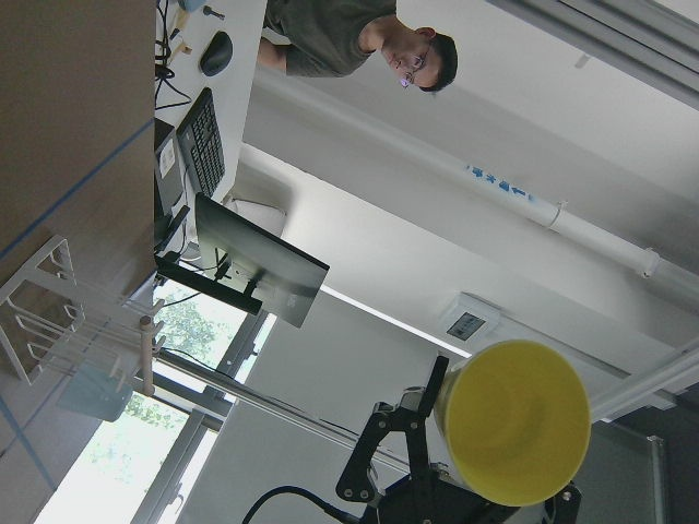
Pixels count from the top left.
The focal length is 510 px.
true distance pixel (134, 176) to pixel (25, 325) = 0.28 m.
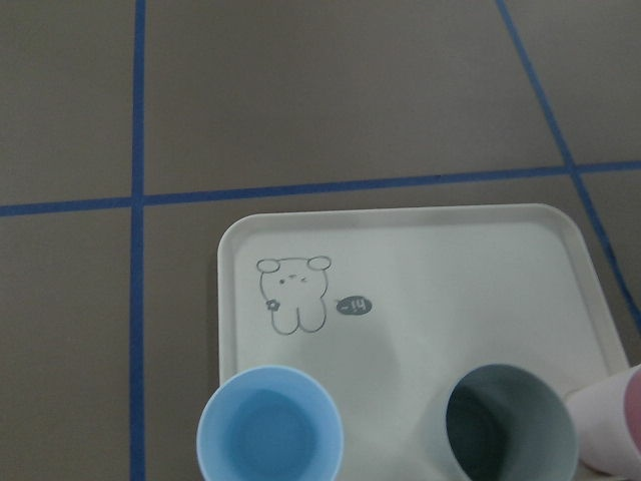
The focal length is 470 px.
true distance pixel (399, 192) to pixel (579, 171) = 0.18 m.
